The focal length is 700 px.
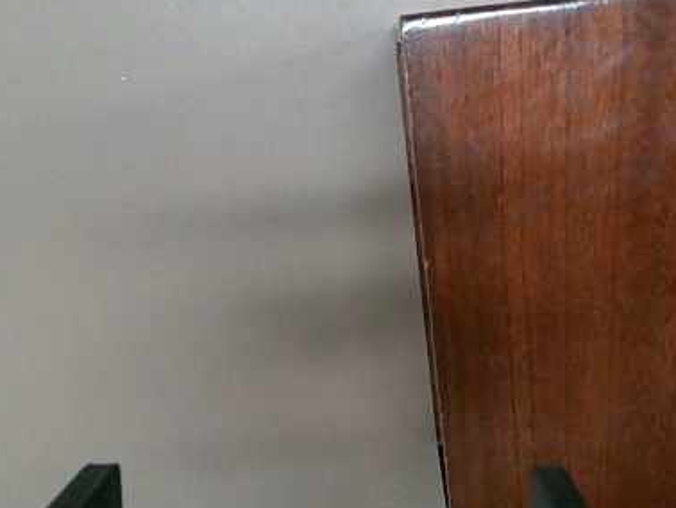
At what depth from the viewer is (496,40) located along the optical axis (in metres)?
0.292

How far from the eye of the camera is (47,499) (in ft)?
2.039

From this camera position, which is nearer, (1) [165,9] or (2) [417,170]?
(2) [417,170]

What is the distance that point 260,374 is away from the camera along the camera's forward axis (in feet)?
1.892

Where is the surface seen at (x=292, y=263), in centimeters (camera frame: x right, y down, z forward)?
(-3.5, 0.7, 54.8)

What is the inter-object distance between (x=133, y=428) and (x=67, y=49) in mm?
310

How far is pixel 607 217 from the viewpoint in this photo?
0.313m

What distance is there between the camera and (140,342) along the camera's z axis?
0.574 meters

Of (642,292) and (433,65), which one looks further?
(642,292)

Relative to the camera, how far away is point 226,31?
0.499m

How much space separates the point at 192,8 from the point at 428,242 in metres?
0.286

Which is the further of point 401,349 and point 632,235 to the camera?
point 401,349

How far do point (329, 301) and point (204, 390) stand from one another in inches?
5.15

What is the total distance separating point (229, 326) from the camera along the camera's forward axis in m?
0.565

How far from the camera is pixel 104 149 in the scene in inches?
20.83

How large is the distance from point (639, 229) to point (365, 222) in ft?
0.823

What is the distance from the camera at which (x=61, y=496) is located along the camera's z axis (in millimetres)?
141

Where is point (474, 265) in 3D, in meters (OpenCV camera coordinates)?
(0.064, 0.005, 0.322)

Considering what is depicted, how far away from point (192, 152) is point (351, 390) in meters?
0.230

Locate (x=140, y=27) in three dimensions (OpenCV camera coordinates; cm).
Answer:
(-14.3, -16.4, 50.1)

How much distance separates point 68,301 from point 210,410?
5.69 inches

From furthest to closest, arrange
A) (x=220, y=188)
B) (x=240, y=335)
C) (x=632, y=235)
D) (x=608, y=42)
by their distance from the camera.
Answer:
(x=240, y=335) → (x=220, y=188) → (x=632, y=235) → (x=608, y=42)

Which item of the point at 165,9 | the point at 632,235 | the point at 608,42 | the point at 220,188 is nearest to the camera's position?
the point at 608,42
